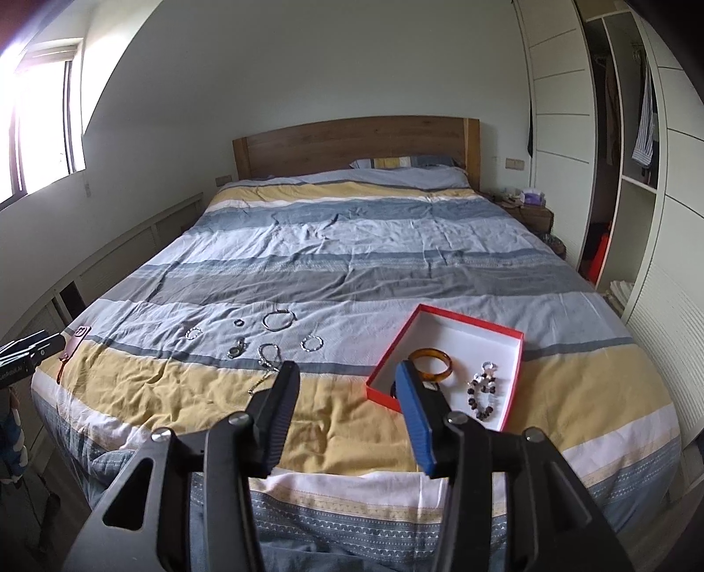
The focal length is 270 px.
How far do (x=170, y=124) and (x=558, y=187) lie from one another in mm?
2912

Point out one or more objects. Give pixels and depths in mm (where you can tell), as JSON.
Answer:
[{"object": "amber bangle", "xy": [434, 362]}, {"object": "dark bead bracelet", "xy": [482, 396]}, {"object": "red box", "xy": [387, 352], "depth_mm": 417}]

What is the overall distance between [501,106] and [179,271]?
227.1cm

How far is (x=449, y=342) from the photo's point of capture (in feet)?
1.493

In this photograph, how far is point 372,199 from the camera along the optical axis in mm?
1347

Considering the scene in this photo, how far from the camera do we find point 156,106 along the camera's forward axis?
4.147 feet

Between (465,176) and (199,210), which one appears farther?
(199,210)

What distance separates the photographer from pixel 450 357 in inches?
16.88

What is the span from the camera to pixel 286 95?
5.173 feet

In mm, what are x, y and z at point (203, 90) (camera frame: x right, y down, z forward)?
(-1212, -1722, 1521)

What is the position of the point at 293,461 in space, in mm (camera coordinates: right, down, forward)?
(-71, 215, 301)

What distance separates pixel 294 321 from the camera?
0.558 meters

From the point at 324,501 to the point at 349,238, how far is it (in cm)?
81.2

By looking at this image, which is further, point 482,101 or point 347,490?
point 482,101

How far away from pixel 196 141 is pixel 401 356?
2.424m

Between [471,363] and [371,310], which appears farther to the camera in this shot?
[371,310]

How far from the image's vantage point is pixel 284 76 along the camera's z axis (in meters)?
1.489

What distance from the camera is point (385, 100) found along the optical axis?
1.545 metres
